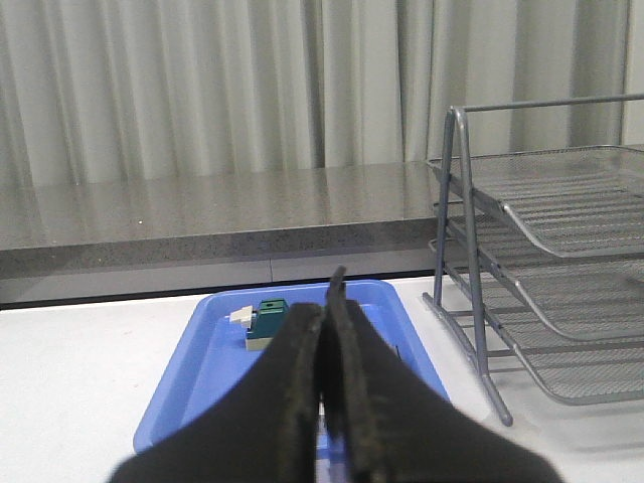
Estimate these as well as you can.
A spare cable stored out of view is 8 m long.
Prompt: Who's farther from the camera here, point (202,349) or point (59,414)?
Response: point (202,349)

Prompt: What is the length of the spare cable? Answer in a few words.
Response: 8 m

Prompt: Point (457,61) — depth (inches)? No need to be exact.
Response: 46

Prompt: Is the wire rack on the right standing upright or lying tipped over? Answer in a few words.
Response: Standing upright

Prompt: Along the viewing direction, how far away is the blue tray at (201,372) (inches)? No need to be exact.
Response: 21

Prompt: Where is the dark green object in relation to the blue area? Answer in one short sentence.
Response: The dark green object is on the blue area, near its back edge.

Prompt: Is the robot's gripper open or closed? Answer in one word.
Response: Closed

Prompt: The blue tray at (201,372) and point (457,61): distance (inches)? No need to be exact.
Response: 37

